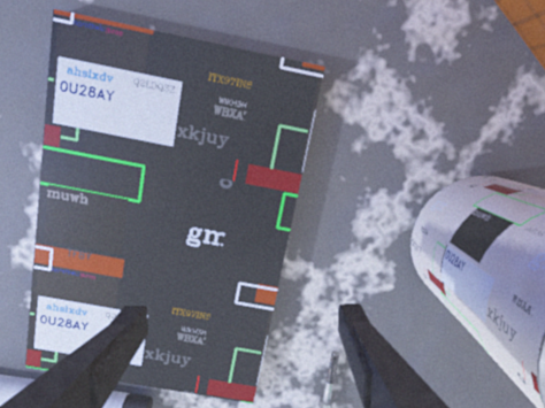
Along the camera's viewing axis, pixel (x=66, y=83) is 0.181 meters out.
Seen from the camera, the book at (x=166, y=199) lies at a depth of 0.193 meters.
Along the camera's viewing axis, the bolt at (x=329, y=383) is 0.221 meters out.
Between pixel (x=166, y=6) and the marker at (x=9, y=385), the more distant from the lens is the marker at (x=9, y=385).
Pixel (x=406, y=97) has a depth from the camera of 0.188 meters.
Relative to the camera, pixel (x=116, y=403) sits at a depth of 0.219 meters.
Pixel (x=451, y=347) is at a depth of 0.221 meters.
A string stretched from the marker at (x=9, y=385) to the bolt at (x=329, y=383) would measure 0.185 meters.
